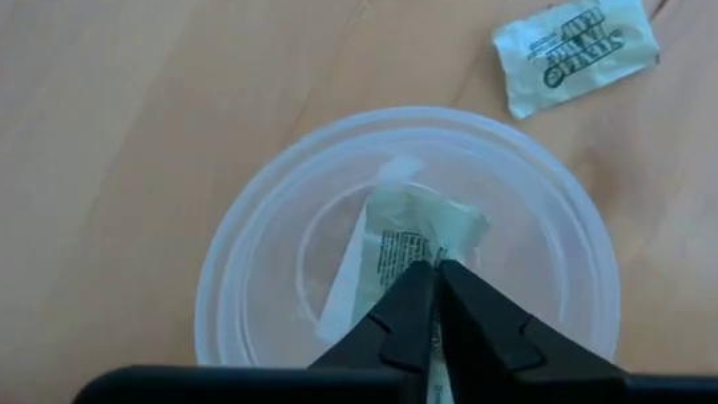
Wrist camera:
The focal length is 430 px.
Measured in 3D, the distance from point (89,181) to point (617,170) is 7.0 inches.
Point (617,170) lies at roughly 6.0 inches from the camera.
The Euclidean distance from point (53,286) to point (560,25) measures 7.3 inches.
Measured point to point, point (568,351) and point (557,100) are 4.4 inches apart.
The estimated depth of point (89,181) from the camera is 5.4 inches.
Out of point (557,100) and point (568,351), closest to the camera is point (568,351).
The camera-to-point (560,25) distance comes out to 5.7 inches.
